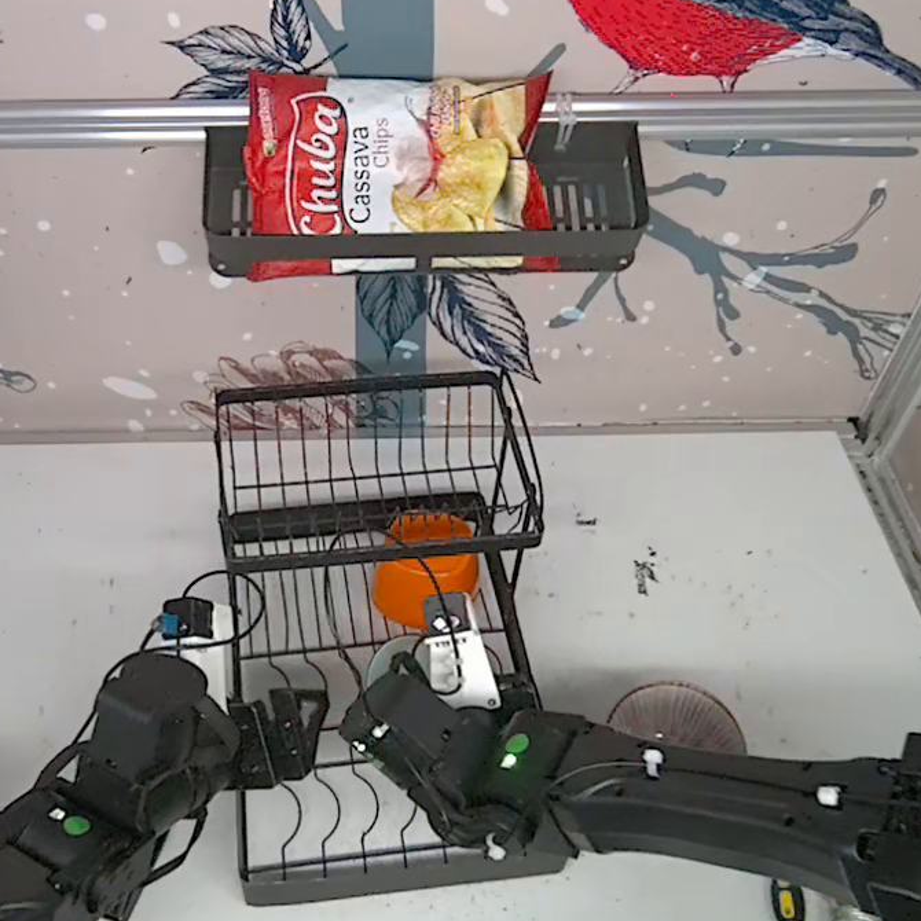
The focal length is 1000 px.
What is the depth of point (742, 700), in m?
0.999
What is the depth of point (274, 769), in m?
0.725
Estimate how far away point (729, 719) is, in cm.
85.1
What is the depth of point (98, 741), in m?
0.626
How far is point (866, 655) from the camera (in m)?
1.032
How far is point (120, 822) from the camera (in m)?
0.632
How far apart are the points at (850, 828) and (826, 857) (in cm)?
1.8
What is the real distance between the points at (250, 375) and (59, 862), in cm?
74.1
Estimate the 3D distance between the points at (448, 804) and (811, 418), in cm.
86.4
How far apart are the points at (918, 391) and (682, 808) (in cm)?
88.0
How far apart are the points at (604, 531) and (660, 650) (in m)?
0.149
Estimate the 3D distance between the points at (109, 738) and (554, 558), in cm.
62.6
